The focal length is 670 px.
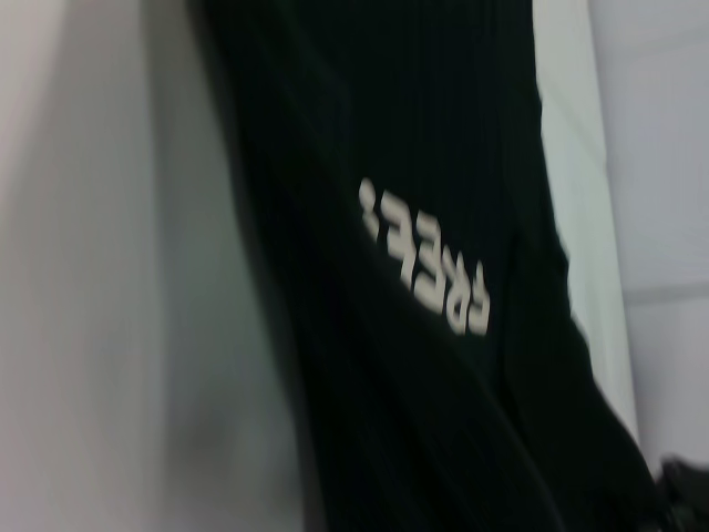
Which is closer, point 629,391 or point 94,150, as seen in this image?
point 94,150

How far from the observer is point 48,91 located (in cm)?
18.4

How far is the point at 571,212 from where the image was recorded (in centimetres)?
73.2

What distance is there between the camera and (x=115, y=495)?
0.600 feet

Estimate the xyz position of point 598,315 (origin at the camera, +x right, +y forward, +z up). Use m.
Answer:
(0.288, 0.778, -0.052)

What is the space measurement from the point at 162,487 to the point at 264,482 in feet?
0.156

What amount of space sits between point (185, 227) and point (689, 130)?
2.909ft

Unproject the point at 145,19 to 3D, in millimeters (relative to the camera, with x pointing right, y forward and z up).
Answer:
(-65, 219, 81)

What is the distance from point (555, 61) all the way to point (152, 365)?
69.3 cm

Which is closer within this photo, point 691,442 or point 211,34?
point 211,34

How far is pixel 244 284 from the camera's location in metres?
0.242

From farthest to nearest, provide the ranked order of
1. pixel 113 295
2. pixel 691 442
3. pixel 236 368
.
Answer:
1. pixel 691 442
2. pixel 236 368
3. pixel 113 295

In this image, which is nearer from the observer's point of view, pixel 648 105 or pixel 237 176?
pixel 237 176

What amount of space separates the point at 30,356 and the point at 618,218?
35.89 inches

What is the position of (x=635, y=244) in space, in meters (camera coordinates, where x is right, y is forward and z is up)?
(0.396, 0.933, 0.035)

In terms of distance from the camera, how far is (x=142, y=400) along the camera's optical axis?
195 millimetres

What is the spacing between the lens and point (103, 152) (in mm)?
197

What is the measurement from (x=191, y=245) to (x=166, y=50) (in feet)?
0.214

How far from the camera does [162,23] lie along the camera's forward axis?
0.737ft

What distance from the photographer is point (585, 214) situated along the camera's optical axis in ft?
2.614

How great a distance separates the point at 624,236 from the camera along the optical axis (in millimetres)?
943

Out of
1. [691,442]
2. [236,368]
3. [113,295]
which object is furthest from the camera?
[691,442]
